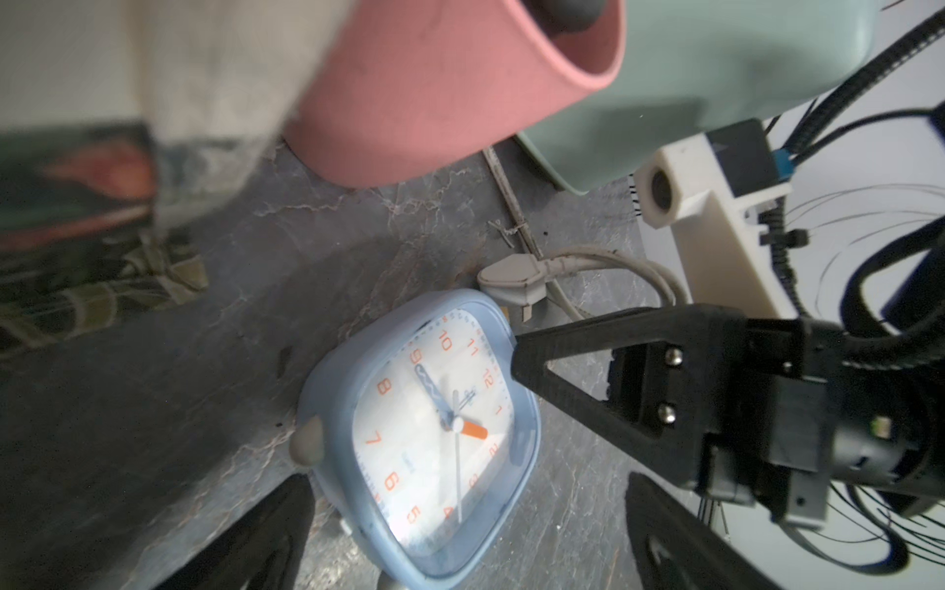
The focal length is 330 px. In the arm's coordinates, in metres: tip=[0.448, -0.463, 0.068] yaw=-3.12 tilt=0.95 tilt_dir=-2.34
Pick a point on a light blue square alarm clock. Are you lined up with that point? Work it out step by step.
Light blue square alarm clock: at (418, 435)
Spot straight below the gripper: (404, 458)
Gap right in the image ≈ 0.005 m
Gap up in the image ≈ 0.007 m
Image right, in the arm's axes = (cos(yaw), sin(yaw)) = (cos(-3.12), sin(-3.12)) = (-1.000, -0.022)
Image up, in the arm's axes = (-sin(yaw), cos(yaw)) = (0.022, -1.000)
Move = gap right * image right + gap up * image up = 0.005 * (-1.000, -0.022) + 0.007 * (0.022, -1.000) = (-0.005, -0.007) m
Target = tip + move = (0.448, -0.463) + (-0.005, -0.007) = (0.443, -0.470) m
Distance to move = sqrt((-0.005)^2 + (-0.007)^2) = 0.009 m
Lined up (within 0.02 m)? 0.009 < 0.02, so yes
